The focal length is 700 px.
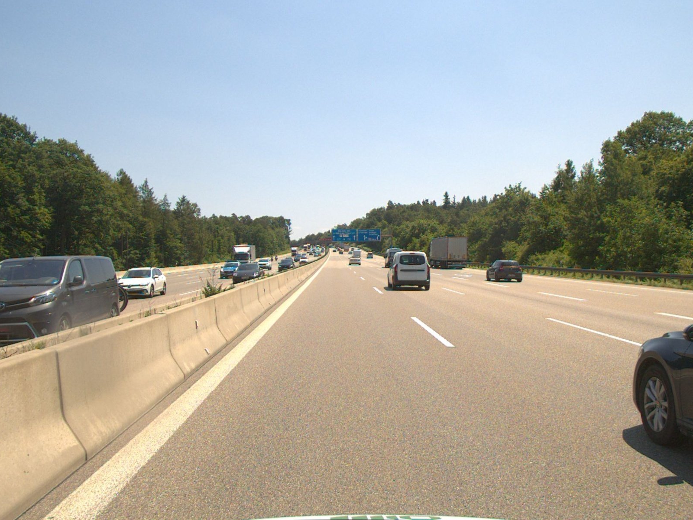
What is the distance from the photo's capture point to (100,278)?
640 inches

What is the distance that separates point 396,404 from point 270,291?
1549 centimetres

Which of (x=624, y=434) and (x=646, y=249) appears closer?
(x=624, y=434)

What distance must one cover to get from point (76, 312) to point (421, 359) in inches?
327

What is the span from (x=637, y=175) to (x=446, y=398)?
229ft

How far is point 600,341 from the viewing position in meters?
13.2

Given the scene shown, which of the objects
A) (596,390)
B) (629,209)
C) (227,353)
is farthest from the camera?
(629,209)

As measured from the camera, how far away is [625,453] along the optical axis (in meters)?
5.58

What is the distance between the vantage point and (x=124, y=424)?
20.1 feet

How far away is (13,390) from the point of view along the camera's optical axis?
445 centimetres

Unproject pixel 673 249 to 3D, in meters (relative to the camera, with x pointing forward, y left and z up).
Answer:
(53.44, -25.02, 0.77)

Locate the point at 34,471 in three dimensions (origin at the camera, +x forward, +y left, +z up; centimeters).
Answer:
(439, 195, -126)

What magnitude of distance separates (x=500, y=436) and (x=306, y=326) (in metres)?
9.59

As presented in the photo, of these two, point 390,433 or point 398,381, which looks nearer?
point 390,433

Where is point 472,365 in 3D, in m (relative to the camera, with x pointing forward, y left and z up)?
(10.08, -1.81, -1.46)

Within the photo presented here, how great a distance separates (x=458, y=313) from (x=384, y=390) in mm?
11204

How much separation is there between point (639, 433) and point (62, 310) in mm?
12441

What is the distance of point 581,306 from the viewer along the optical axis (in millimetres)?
22409

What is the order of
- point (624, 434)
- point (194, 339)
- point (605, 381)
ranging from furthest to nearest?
point (194, 339)
point (605, 381)
point (624, 434)

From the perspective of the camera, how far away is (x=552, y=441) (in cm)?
590

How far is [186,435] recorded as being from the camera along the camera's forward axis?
5992 mm

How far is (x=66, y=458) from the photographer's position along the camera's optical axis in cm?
482
